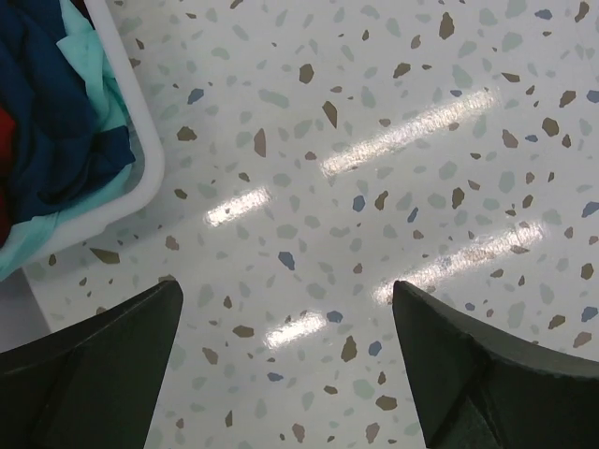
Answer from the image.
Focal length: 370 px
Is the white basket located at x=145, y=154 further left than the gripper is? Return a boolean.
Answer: true
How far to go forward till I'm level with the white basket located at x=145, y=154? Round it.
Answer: Around 0.13 meters to go.
